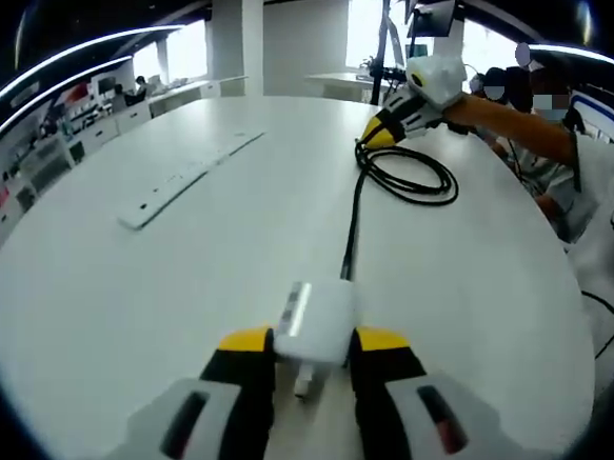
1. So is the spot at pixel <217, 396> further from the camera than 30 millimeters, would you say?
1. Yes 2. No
1.
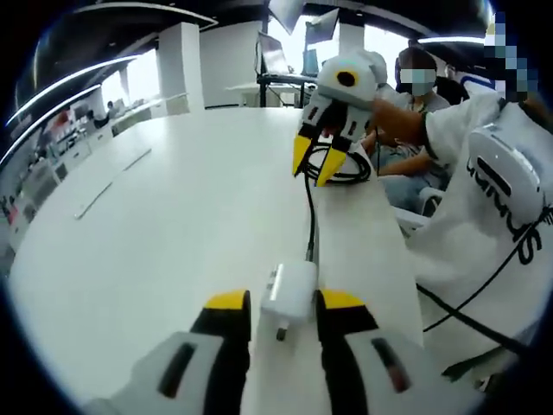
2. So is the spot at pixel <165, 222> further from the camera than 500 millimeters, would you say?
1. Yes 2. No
2.
